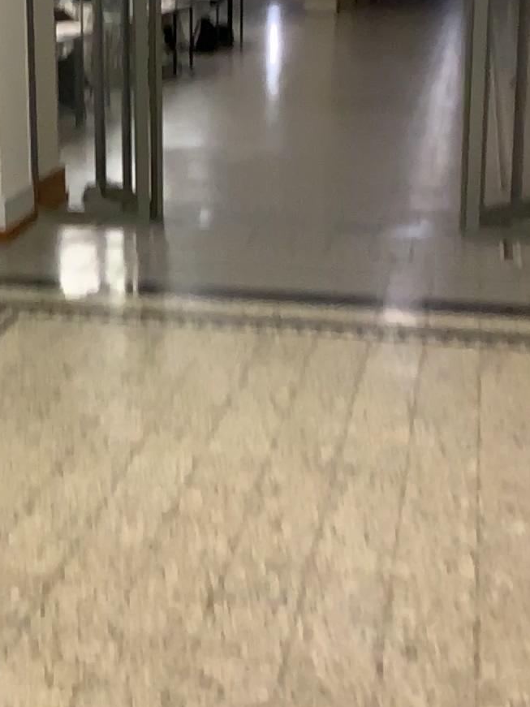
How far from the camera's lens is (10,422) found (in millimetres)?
4009

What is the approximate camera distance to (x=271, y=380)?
14.4 ft

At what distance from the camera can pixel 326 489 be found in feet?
11.9

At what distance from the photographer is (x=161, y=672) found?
2797 mm

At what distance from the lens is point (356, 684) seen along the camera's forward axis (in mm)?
2779

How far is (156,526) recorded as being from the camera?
3.41 meters

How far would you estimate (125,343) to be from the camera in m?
4.69

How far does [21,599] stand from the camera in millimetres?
3052
